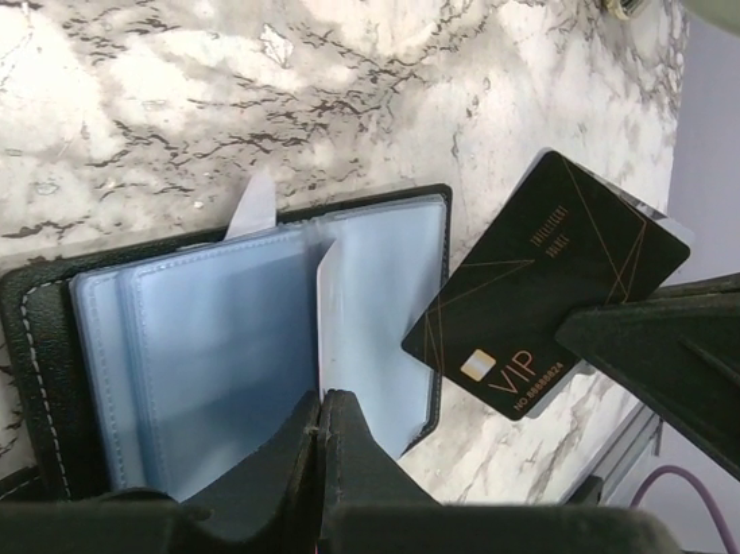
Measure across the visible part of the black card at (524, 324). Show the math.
True size ≈ 8.4 cm
Edge pixels: (473, 394), (620, 198)
Apparent size = sqrt((620 - 473)^2 + (394 - 198)^2) = 245 px
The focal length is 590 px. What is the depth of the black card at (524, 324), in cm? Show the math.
Depth = focal length * true size / apparent size = 590 * 8.4 / 245 = 20.2 cm
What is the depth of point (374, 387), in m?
0.205
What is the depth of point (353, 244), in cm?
18.1
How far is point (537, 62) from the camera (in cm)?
27.8
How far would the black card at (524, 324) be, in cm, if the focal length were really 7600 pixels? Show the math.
Depth = focal length * true size / apparent size = 7600 * 8.4 / 245 = 260.6 cm
